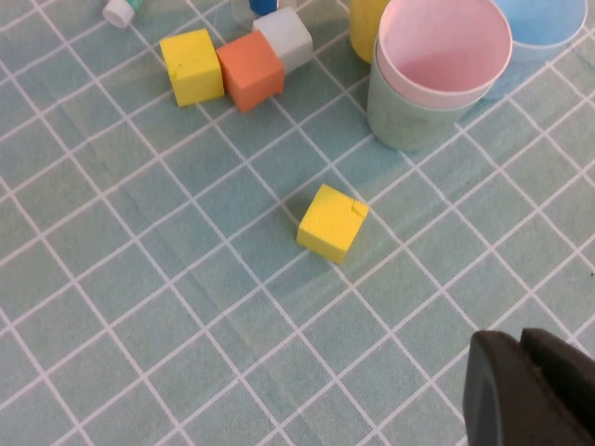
I want to know how far the spot at pixel (x=475, y=372) is from the spot at pixel (x=47, y=176). Use cm. Roughly is fine. Spell it out. Thirty-six centimetres.
In this picture, how far from the camera is the spot at pixel (x=475, y=372)? Use cm. Roughly is fine. Spell it out. Eleven centimetres.
How far does the spot at pixel (x=581, y=223) lie from the point of view of this shot? Use cm. Roughly is fine. Spell it out. Forty-one centimetres.
If I'm looking through this camera, how far away is the spot at pixel (x=503, y=156)? Use cm. Roughly is fine. Spell it out. Forty-two centimetres.
